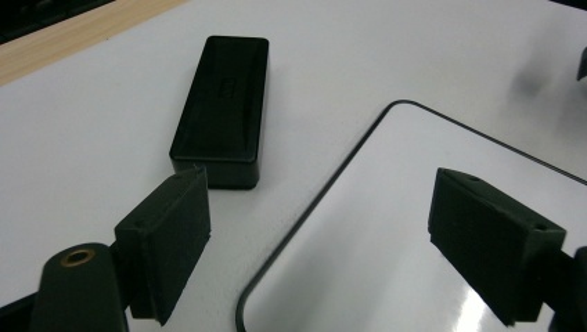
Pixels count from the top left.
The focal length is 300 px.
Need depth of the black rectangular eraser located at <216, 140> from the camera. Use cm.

17.7

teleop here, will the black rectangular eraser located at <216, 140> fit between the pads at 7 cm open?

Yes

